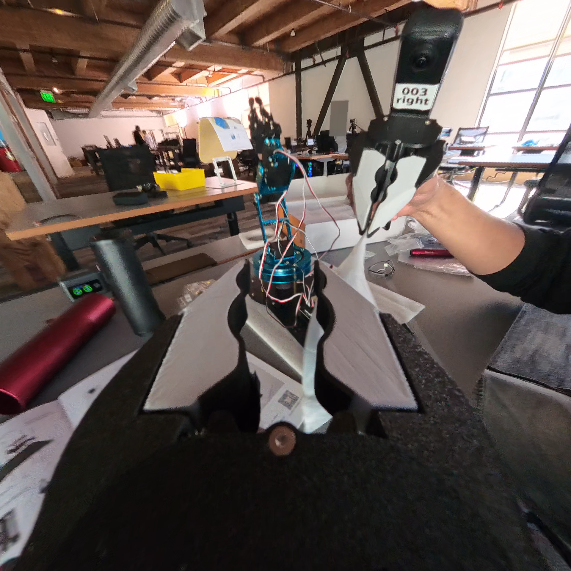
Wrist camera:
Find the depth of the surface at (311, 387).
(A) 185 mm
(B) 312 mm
B
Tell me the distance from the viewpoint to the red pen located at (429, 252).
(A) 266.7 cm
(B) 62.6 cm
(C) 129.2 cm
B
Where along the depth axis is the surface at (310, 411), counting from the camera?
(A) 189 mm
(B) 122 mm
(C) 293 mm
C
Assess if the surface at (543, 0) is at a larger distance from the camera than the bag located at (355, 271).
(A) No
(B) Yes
B
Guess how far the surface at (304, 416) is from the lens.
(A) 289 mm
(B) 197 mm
A
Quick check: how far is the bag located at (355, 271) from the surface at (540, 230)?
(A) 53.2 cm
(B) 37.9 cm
B
